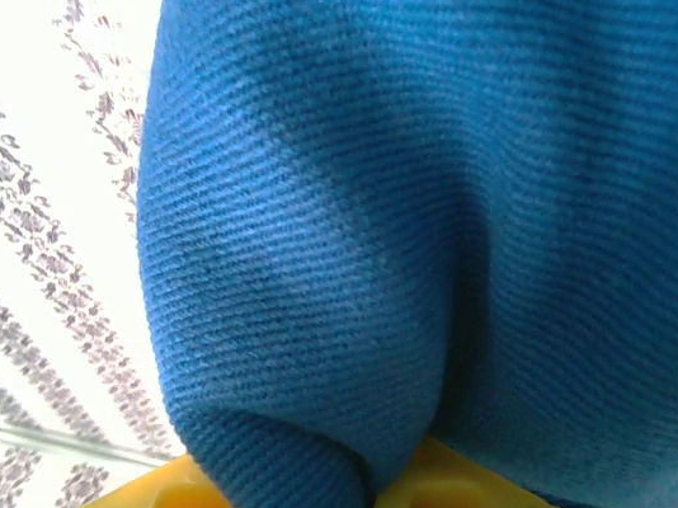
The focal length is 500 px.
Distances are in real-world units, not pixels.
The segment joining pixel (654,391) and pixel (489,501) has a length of 25 mm.
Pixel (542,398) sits 69 mm from the camera.
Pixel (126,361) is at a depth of 608 mm.
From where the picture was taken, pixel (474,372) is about 73 mm away.
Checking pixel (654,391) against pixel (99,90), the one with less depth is pixel (654,391).
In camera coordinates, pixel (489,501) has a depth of 65 mm.
